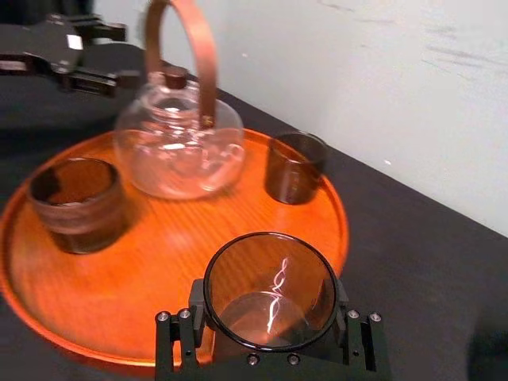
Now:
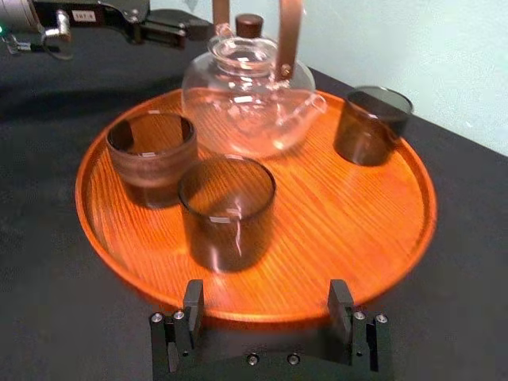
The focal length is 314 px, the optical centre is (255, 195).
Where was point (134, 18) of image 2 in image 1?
[63, 69]
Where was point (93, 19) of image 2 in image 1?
[21, 68]
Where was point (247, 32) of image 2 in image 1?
[174, 83]
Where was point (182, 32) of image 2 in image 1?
[113, 83]
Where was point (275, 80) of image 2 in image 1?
[199, 129]
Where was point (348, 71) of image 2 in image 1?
[285, 109]
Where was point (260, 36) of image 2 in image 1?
[189, 85]
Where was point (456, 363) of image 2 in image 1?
out of view
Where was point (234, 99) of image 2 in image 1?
[163, 146]
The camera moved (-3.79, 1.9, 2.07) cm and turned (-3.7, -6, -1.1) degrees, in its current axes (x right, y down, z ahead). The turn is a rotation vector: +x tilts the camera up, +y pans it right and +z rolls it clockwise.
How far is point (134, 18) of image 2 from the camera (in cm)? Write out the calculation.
Same point in image 1: (63, 69)
Lens distortion: small
With the camera's turn undone = (63, 69) rotated by (3.7, 6, 1.1) degrees = (104, 49)
Disparity in y = 49 - 18 = 31 px
Pixels from centre = 49 - 195 = -146 px
Depth = (focal length × move down - pixels from centre × move ahead) / disparity = (314 × 1.9 - (-146) × 2.07) / 31 = (596.6 - (-302.22)) / 31 = 898.82 / 31 = 29.0 cm
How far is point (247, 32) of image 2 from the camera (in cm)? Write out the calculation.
Same point in image 1: (174, 83)
Lens distortion: small
With the camera's turn undone = (174, 83) rotated by (3.7, 6, 1.1) degrees = (209, 61)
Disparity in x = 209 - 247 = -38 px
Pixels from centre = 209 - 255 = -46 px
Depth = (focal length × move right - pixels from centre × move ahead) / disparity = (314 × (-3.79) - (-46) × 2.07) / (-38) = (-1190.06 - (-95.22)) / (-38) = -1094.84 / (-38) = 28.8 cm
